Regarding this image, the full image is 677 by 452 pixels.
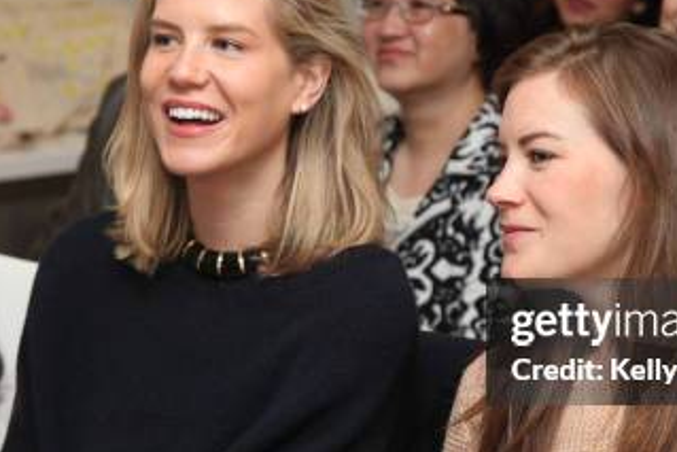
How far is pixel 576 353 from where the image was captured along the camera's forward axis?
185 centimetres

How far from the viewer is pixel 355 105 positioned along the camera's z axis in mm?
2226

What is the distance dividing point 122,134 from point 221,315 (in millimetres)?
334

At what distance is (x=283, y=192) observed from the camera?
2183 millimetres

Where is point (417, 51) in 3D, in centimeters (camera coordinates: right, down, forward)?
(14, -31, 310)

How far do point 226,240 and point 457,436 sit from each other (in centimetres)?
43

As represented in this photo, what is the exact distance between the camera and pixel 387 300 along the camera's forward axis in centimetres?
205

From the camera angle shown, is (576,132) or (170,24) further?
(170,24)

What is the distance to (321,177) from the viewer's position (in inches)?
85.7

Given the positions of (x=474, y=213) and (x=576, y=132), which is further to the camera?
(x=474, y=213)

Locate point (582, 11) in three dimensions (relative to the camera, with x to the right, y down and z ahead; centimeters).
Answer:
(53, -47, 373)

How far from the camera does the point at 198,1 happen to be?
2.15m

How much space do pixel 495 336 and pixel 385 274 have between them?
6.1 inches

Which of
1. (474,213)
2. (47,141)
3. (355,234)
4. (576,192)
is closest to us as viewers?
(576,192)

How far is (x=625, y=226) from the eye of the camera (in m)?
1.80

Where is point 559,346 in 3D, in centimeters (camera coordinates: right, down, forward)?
(24, 13, 186)

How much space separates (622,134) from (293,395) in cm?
50

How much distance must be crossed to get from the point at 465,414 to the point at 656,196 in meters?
0.33

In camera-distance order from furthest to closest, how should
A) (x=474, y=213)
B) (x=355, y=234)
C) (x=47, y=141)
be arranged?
(x=47, y=141)
(x=474, y=213)
(x=355, y=234)

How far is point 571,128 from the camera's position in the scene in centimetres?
181

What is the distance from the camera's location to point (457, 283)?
281 centimetres

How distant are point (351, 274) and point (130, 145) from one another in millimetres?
396

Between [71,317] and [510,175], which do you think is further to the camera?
[71,317]
